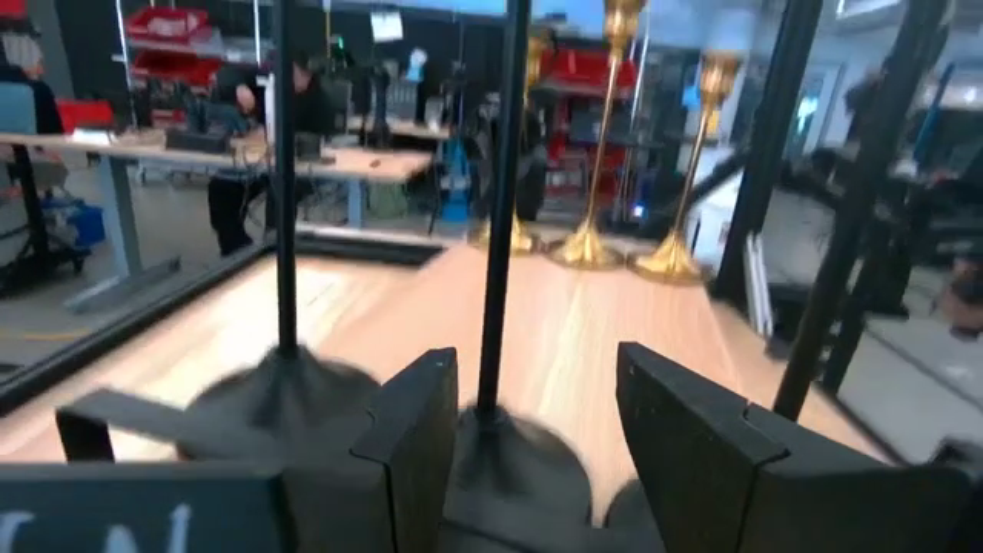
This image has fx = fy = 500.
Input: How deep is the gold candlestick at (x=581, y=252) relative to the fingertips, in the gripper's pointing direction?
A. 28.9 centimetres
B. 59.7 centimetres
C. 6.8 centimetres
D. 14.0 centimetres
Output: A.
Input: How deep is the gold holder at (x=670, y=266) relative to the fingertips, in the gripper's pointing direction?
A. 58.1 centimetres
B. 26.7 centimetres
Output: B.
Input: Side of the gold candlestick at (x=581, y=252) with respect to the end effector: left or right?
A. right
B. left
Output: A.
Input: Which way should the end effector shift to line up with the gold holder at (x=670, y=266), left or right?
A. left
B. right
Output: B.
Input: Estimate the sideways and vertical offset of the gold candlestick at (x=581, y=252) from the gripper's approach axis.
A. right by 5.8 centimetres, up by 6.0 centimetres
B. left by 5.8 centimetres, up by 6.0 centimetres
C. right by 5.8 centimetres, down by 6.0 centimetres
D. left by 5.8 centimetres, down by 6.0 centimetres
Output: C.
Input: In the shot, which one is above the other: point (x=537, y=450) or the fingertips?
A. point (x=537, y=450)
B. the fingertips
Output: B.
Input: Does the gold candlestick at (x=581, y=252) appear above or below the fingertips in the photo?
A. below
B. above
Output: B.
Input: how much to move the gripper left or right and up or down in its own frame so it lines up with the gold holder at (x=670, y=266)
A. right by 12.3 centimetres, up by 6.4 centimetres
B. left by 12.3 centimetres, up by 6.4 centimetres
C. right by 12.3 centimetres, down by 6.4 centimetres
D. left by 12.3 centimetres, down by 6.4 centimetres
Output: C.
